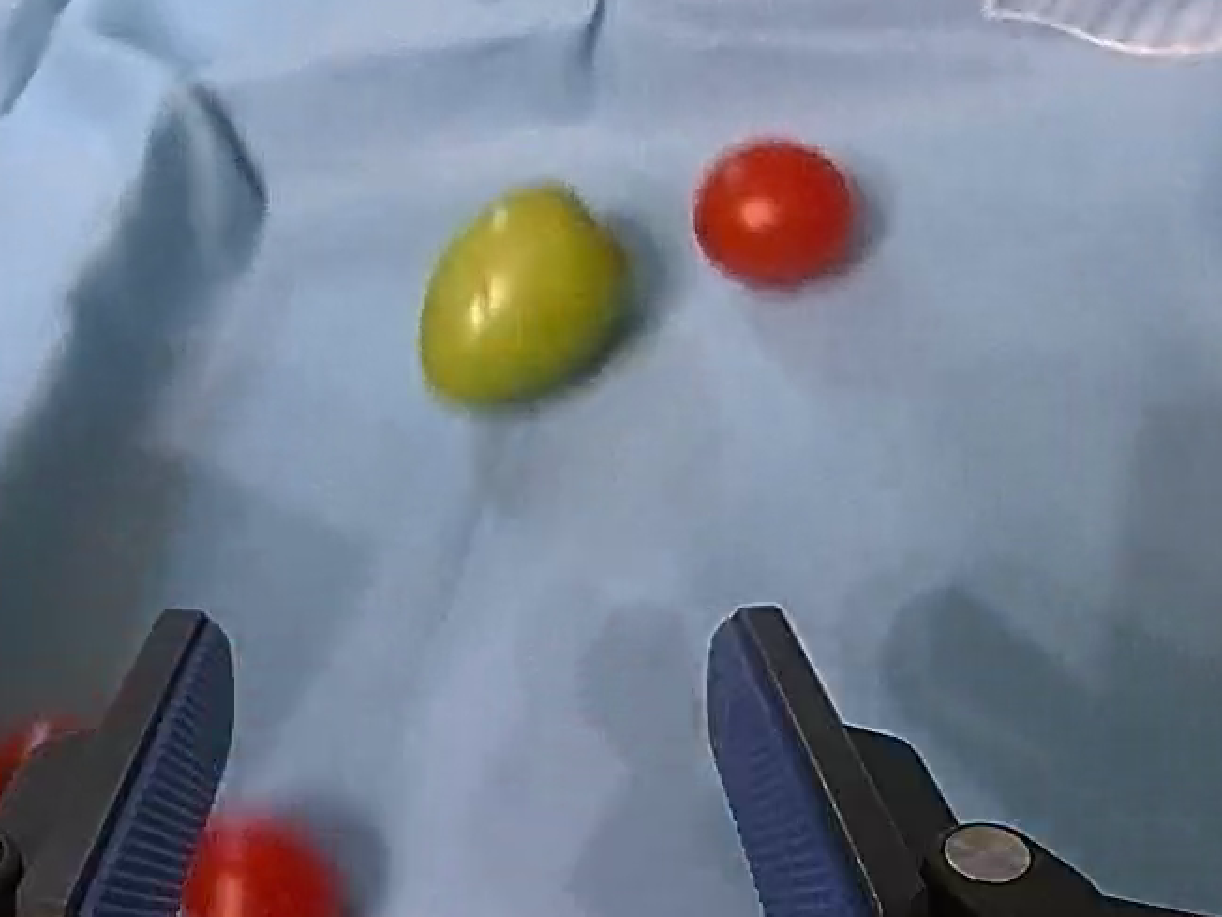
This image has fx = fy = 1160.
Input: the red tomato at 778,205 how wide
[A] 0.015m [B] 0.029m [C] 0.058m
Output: [B] 0.029m
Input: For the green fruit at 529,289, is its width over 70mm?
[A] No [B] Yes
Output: [A] No
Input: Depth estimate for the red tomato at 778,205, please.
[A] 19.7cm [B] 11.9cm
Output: [A] 19.7cm
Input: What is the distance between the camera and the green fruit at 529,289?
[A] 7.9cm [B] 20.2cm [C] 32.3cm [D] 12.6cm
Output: [B] 20.2cm
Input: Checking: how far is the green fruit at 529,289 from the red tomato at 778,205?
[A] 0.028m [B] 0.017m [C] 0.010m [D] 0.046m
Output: [D] 0.046m
